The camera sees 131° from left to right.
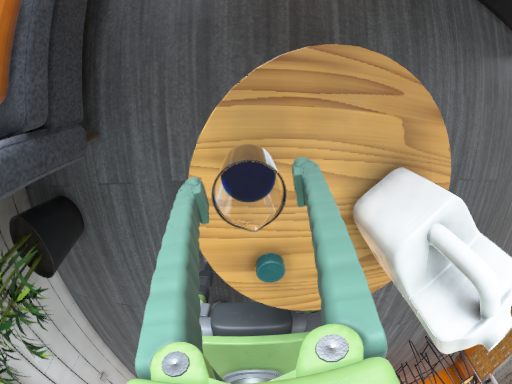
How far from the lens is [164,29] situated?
1.987 feet

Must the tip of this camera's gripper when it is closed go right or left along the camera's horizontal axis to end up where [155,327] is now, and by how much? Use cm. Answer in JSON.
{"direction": "left", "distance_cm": 3.0}

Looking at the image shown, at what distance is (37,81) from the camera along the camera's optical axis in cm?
31.3

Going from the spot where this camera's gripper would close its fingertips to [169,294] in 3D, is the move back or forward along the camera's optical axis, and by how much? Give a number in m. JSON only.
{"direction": "back", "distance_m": 0.149}

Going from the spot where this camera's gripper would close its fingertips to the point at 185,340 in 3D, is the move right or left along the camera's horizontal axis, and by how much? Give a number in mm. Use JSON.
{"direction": "left", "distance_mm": 18}

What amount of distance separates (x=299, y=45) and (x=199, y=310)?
0.814 meters

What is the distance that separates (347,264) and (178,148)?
0.782 meters

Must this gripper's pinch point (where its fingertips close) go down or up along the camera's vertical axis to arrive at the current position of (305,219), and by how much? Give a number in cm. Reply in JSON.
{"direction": "down", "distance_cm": 4.7}

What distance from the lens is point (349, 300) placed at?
66 millimetres

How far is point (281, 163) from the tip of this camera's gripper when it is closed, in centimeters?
8.2

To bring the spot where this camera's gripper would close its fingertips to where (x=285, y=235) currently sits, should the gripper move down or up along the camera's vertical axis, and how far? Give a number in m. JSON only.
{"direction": "down", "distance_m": 0.073}

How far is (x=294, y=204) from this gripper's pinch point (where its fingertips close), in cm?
10.9

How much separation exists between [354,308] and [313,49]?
28.7cm

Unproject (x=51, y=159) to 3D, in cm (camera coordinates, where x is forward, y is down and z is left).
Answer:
(42.0, -8.7, 54.6)

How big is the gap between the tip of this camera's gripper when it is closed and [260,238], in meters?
0.131

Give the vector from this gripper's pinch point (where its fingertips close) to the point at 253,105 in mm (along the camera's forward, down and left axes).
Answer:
(34, -102, -4)

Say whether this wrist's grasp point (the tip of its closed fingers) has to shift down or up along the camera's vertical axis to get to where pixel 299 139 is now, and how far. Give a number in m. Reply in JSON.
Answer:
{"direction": "up", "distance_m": 0.063}

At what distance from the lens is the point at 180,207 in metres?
0.175

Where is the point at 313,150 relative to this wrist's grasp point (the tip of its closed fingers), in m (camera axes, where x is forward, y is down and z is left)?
(0.058, -0.050, -0.084)

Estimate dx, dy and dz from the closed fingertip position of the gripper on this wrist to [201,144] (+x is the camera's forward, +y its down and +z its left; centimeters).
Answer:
(4.9, -5.6, 6.4)
